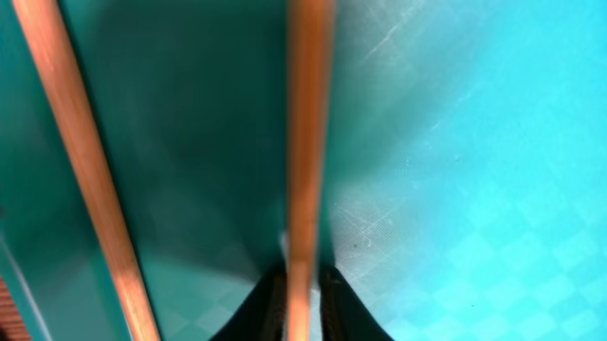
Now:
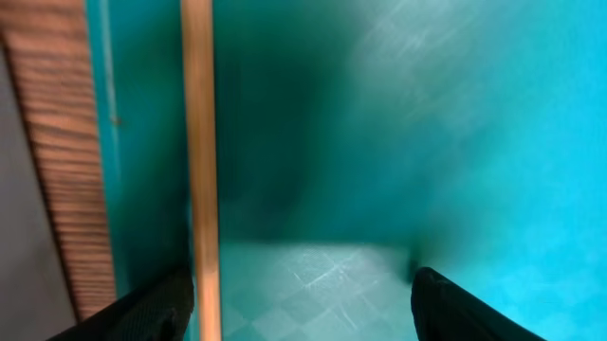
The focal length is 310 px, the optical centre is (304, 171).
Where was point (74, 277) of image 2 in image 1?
[14, 333]
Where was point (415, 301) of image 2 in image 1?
on the gripper
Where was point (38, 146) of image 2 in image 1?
out of view
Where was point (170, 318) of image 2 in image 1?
on the gripper
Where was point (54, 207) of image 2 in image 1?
out of view
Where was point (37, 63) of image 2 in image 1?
out of view
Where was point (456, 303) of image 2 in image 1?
on the gripper
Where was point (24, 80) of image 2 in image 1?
out of view
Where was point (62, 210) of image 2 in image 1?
out of view
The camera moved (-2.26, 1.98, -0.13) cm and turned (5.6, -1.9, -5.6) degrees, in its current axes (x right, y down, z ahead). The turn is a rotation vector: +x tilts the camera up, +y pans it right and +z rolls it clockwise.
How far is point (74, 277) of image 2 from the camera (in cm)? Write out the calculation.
Same point in image 1: (14, 333)
Lens distortion: small
With the camera's turn undone = (14, 333) rotated by (-5.6, 1.9, 5.6) degrees = (2, 338)
Shift in x = 2 − 74 = -72 px
Pixels from centre = 2 − 304 = -302 px
Depth = (focal length × move right − pixels from centre × move ahead) ÷ shift = (310 × (-2.26) − (-302) × (-0.13)) ÷ (-72) = (-700.6 − 39.26) ÷ (-72) = -739.86 ÷ (-72) = 10.3 cm
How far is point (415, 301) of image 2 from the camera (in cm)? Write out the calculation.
Same point in image 1: it moves with the camera, so can't triangulate
Estimated depth ≈ 9.5 cm
